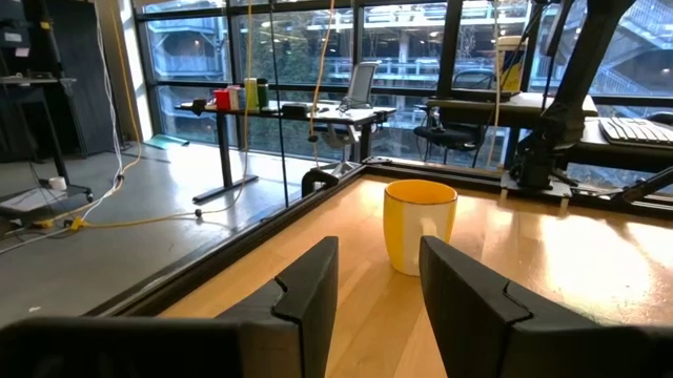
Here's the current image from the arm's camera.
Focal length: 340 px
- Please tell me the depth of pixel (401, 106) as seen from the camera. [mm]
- Along the camera's viewing axis, pixel (401, 106) is 3146 mm out.
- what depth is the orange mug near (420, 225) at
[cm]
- The distance between the lens and the orange mug near (420, 225) is 37.9 cm.
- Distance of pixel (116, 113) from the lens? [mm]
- The depth of pixel (116, 113) is 4217 mm.
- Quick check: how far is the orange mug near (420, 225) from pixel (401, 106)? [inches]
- The 3D distance between the orange mug near (420, 225) and pixel (401, 106) comes to 115.3 in.
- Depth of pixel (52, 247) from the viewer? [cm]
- Seen from the camera, pixel (52, 247) lies at a depth of 215.2 cm.
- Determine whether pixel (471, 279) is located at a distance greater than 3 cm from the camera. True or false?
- true
